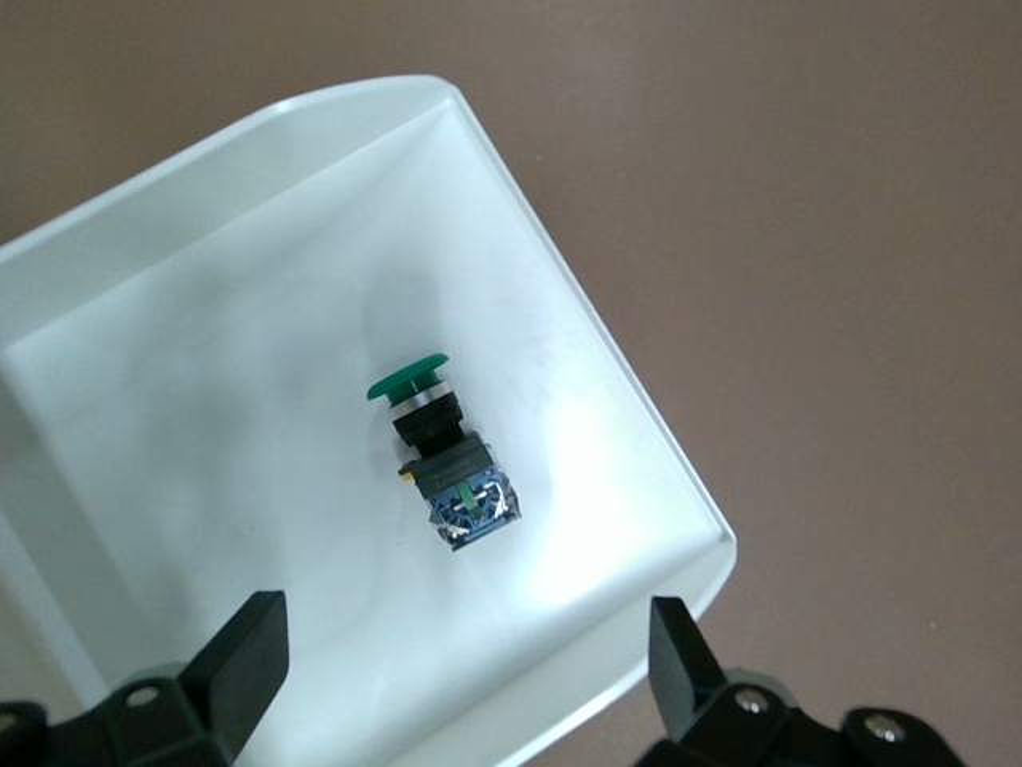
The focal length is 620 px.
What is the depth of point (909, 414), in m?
0.365
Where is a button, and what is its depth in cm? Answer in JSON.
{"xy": [441, 459], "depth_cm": 26.7}
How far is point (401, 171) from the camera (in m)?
0.298
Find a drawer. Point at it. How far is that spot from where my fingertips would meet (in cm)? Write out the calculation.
Where the fingertips would meet: pixel (474, 611), depth ≈ 16.4 cm
Drawer: pixel (639, 417), depth ≈ 29.8 cm
Forward = object depth - fingertip depth = 29.8 - 16.4 = 13.4 cm
Right of the fingertips ≈ 7.1 cm
Down from the fingertips ≈ -4.4 cm
Straight-line distance = √(forward² + right² + down²) = √(13.4² + 7.1² + (-4.4)²) = 15.8 cm
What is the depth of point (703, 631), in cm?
35.6
